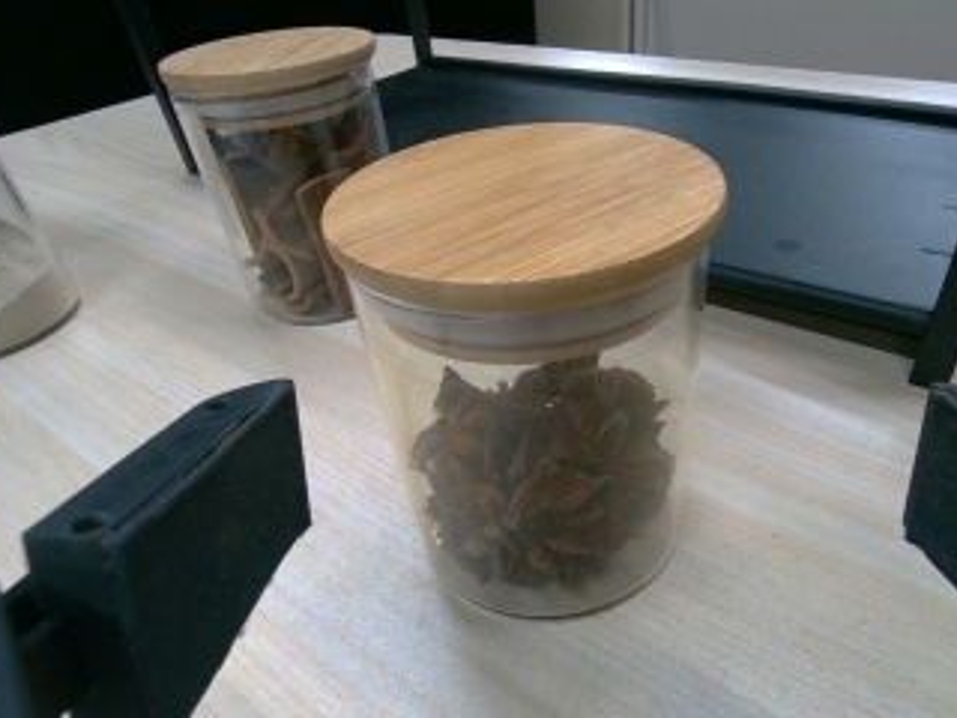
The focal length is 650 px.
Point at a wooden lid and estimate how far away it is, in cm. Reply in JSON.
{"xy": [273, 61], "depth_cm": 19.3}
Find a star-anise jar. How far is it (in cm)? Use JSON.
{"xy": [518, 231], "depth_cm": 9.7}
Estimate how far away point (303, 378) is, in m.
0.214
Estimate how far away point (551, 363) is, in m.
0.097
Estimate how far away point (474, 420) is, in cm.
10.7
